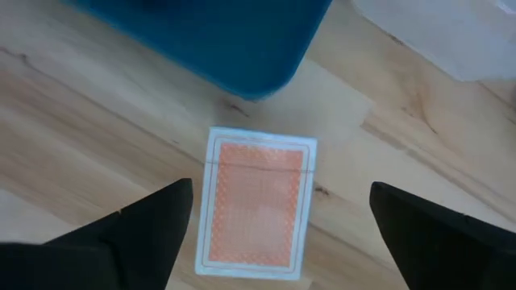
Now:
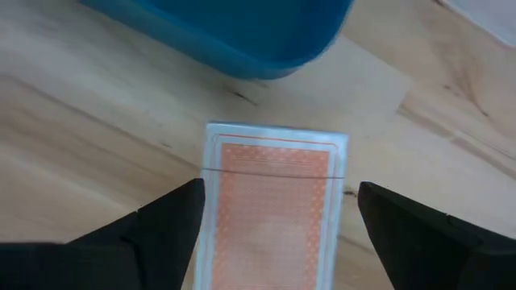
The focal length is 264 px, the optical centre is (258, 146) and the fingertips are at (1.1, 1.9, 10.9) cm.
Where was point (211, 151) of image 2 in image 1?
[212, 149]
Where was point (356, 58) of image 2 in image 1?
[326, 81]
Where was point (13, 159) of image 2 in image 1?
[61, 144]
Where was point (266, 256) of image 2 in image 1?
[252, 231]
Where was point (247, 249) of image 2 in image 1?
[237, 225]
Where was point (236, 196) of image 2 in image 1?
[230, 183]
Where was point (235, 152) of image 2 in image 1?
[230, 150]
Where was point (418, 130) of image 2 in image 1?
[377, 142]
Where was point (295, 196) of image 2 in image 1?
[276, 185]
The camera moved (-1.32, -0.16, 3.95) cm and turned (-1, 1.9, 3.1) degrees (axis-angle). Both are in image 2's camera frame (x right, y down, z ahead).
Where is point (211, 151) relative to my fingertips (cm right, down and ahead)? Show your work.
Match in image 1: (212, 149)
Lens distortion: small
Corrected for the turn = (212, 149) rotated by (1, -1.9, -3.1) degrees = (203, 147)
Shift in x = 203 - 211 = -8 px, too small to triangulate
Estimated depth ≈ 12.0 cm
Right of the camera = (x - centre x) * depth / focal length = (211 - 258) * 12.0 / 264 = -2.1 cm
Down from the camera = (y - centre y) * depth / focal length = (151 - 146) * 12.0 / 264 = 0.2 cm
Offset = (right, down, depth) - fingertips = (-2.1, 0.2, 12.0) - (1.1, 1.9, 10.9) = (-3.2, -1.7, 1.1) cm
Between the fingers? no
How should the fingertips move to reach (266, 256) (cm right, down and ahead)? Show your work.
Match in image 1: (252, 231)
Lens distortion: small
Corrected for the turn = (252, 231) rotated by (1, -1.9, -3.1) degrees = (248, 226)
Shift in y = 226 - 256 = -30 px
Pixels from centre = 226 - 146 = 80 px
Depth = (focal length * move down - pixels from centre * move ahead) / shift = (264 * (-0.16) - 80 * 3.95) / (-30) = (-42.24 - 316) / (-30) = -358.24 / (-30) = 11.9 cm
Right of the camera = (x - centre x) * depth / focal length = (266 - 258) * 11.9 / 264 = 0.4 cm
Down from the camera = (y - centre y) * depth / focal length = (256 - 146) * 11.9 / 264 = 5.0 cm
Offset = (right, down, depth) - fingertips = (0.4, 5.0, 11.9) - (1.1, 1.9, 10.9) = (-0.7, 3.1, 1.0) cm
Between the fingers? no
